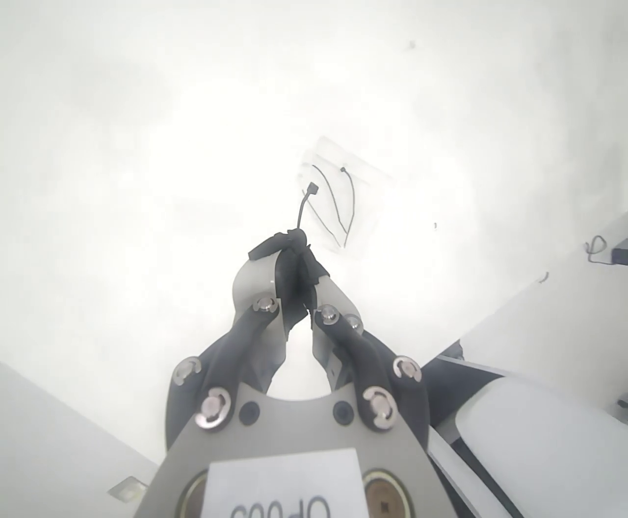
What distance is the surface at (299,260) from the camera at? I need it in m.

about 0.124 m

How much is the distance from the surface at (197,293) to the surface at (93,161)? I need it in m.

about 0.153 m

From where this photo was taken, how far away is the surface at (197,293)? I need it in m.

about 0.245 m

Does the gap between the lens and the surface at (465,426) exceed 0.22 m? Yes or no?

yes

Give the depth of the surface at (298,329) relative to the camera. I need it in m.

about 0.291 m

